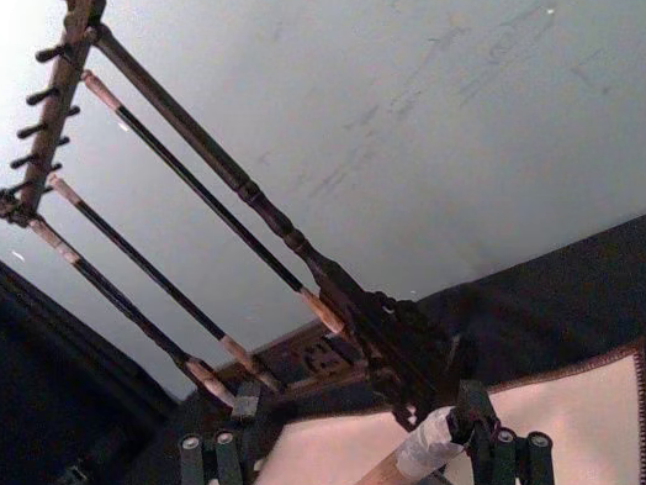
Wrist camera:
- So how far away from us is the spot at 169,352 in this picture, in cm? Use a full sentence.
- The spot at 169,352 sits 46.9cm from the camera.
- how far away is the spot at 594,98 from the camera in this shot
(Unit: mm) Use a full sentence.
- The distance from the camera to the spot at 594,98 is 308mm.
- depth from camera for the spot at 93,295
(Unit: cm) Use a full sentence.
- The camera sees the spot at 93,295 at a depth of 96.0cm.
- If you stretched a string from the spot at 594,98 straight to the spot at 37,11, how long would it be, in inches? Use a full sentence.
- Going straight from the spot at 594,98 to the spot at 37,11 covers 21.2in.
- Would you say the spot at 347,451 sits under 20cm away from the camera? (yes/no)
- No
